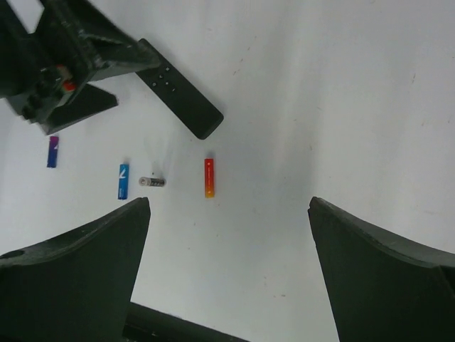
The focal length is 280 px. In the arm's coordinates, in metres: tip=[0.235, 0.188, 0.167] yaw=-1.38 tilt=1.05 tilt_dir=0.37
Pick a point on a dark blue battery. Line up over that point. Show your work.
Dark blue battery: pixel (124, 176)
Where the gripper would land: (274, 206)
Offset right in the image ≈ -0.179 m
Offset up in the image ≈ 0.038 m
Image right, in the arm's axes = (cos(yaw), sin(yaw)) = (cos(-1.38), sin(-1.38)) = (0.190, -0.982)
Image up, in the arm's axes = (-sin(yaw), cos(yaw)) = (0.982, 0.190)
Move = offset right * image right + offset up * image up = -0.179 * (0.190, -0.982) + 0.038 * (0.982, 0.190) = (0.003, 0.183) m
Goal = tip + move = (0.235, 0.188) + (0.003, 0.183) = (0.238, 0.371) m
Length of the move = sqrt(0.003^2 + 0.183^2) = 0.183 m
Lined up already (within 0.02 m)? 0.183 >= 0.02, so no
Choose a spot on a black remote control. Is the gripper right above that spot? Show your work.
Black remote control: pixel (200, 115)
Where the gripper would land: (274, 206)
Offset right in the image ≈ -0.076 m
Offset up in the image ≈ 0.101 m
Image right, in the arm's axes = (cos(yaw), sin(yaw)) = (cos(-1.38), sin(-1.38)) = (0.190, -0.982)
Image up, in the arm's axes = (-sin(yaw), cos(yaw)) = (0.982, 0.190)
Move = offset right * image right + offset up * image up = -0.076 * (0.190, -0.982) + 0.101 * (0.982, 0.190) = (0.085, 0.094) m
Goal = tip + move = (0.235, 0.188) + (0.085, 0.094) = (0.320, 0.282) m
Length of the move = sqrt(0.085^2 + 0.094^2) = 0.127 m
Lined up (within 0.02 m)? 0.127 >= 0.02, so no
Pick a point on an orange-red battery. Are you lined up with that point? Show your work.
Orange-red battery: pixel (209, 165)
Where the gripper would land: (274, 206)
Offset right in the image ≈ -0.068 m
Offset up in the image ≈ 0.046 m
Image right, in the arm's axes = (cos(yaw), sin(yaw)) = (cos(-1.38), sin(-1.38)) = (0.190, -0.982)
Image up, in the arm's axes = (-sin(yaw), cos(yaw)) = (0.982, 0.190)
Move = offset right * image right + offset up * image up = -0.068 * (0.190, -0.982) + 0.046 * (0.982, 0.190) = (0.032, 0.076) m
Goal = tip + move = (0.235, 0.188) + (0.032, 0.076) = (0.267, 0.264) m
Length of the move = sqrt(0.032^2 + 0.076^2) = 0.082 m
Lined up (within 0.02 m)? 0.082 >= 0.02, so no
